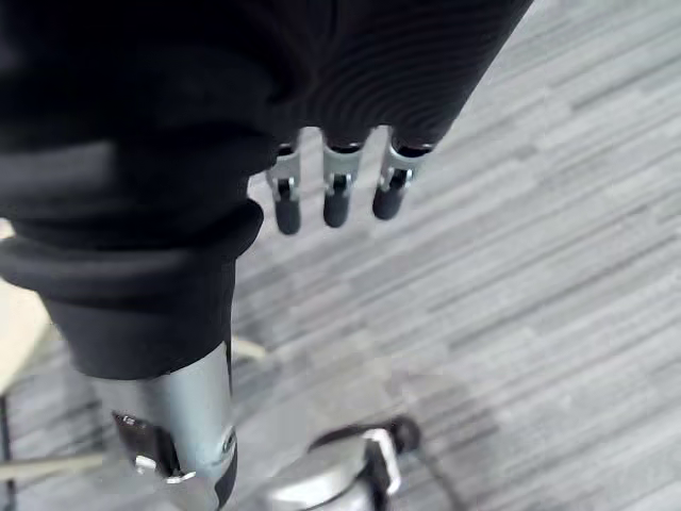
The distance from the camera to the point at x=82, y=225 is 0.04 m.
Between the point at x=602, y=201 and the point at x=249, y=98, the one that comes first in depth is the point at x=249, y=98.
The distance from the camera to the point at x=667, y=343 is 0.49 m.
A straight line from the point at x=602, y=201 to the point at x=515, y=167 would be 0.16 m long.
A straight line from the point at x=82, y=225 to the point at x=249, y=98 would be 0.03 m long.
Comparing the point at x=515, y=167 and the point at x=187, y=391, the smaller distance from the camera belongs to the point at x=187, y=391.
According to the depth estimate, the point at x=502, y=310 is 0.55 m from the camera.
